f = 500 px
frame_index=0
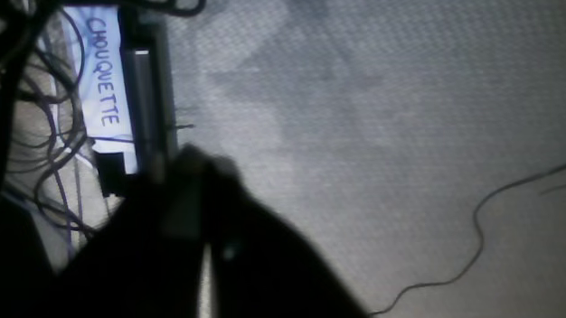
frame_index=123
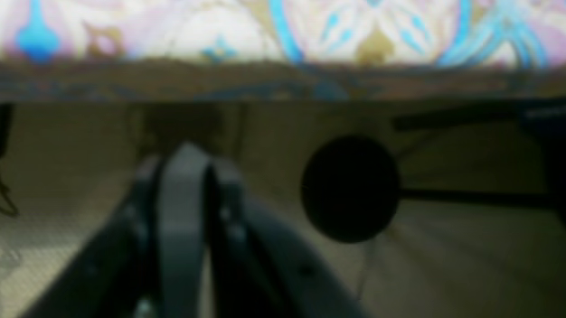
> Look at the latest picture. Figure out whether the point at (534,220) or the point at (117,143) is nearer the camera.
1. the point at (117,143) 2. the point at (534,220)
1
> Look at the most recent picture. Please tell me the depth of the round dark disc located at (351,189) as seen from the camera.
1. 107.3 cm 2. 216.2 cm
1
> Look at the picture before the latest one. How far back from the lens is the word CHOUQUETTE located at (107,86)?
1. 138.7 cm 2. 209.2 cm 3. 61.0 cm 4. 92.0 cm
3
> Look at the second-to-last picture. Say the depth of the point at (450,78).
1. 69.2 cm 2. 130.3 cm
1
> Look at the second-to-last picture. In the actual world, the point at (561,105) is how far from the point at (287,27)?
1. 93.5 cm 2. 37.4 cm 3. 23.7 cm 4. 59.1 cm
2
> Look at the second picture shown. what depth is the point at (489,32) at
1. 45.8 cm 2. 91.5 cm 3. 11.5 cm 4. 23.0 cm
4
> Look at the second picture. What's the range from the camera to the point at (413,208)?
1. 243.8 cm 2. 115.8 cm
2
